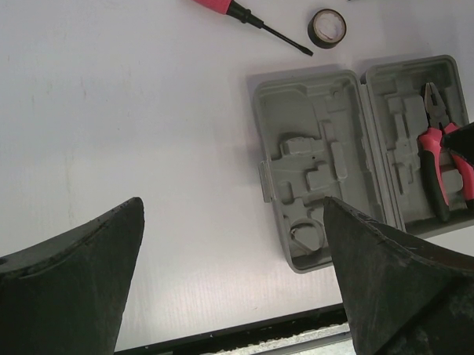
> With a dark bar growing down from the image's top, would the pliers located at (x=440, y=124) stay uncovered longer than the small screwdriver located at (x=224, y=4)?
yes
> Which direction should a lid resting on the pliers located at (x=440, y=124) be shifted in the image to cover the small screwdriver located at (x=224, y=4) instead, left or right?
left
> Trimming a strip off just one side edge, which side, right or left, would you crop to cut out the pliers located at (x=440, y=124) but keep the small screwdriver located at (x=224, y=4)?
right
